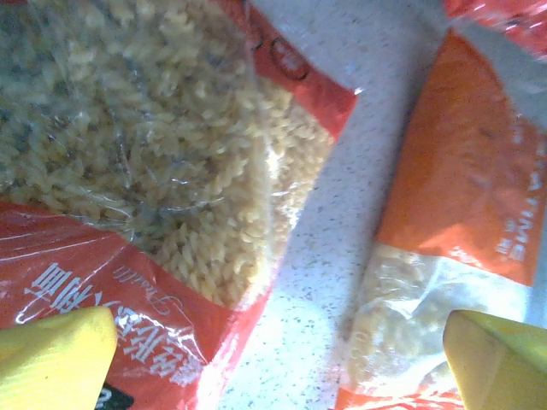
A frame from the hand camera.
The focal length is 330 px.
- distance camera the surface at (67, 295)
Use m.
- 0.120 m
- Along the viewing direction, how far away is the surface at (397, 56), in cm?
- 24.0 cm
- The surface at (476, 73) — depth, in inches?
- 8.8 in
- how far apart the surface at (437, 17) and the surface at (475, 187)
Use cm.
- 13.8 cm
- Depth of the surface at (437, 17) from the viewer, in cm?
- 25.6 cm
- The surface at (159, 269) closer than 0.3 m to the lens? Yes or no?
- Yes
